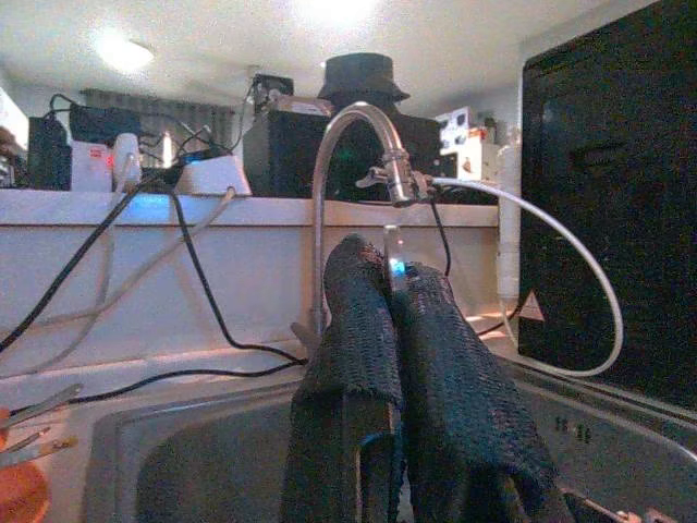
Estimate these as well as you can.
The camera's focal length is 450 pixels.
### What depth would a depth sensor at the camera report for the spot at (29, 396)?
Its depth is about 47 cm.

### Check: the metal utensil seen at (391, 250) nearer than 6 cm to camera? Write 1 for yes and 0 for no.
0

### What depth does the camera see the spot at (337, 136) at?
Roughly 52 cm from the viewpoint.

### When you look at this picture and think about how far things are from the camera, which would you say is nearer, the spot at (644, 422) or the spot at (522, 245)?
The spot at (644, 422), I think.

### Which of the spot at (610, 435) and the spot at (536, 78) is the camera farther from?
My answer is the spot at (536, 78).

